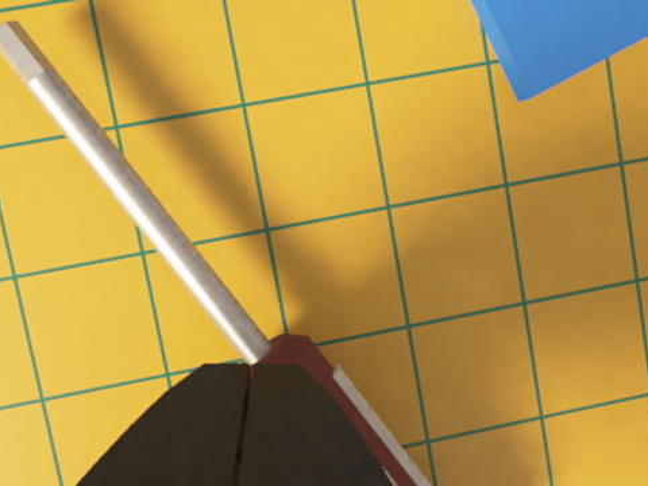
1. What's the straight distance from the screwdriver located at [186, 253] over to pixel [579, 477]? (in millimetres)
around 92mm
2. Please determine how far apart pixel [548, 374] and pixel [285, 80] are. (in millimetres)
around 78mm
3. Less than 59mm from the camera: is that where the screwdriver located at [186, 253] is?
no
4. i need the depth for pixel [305, 309]
(in millimetres)
around 123mm
5. depth of pixel [370, 74]
(in millimetres)
around 121mm
6. Compute the depth of pixel [285, 80] in camera coordinates. (in millimetres)
around 120mm
7. At what distance from the camera does pixel [548, 374] appear? (in millimetres)
around 130mm
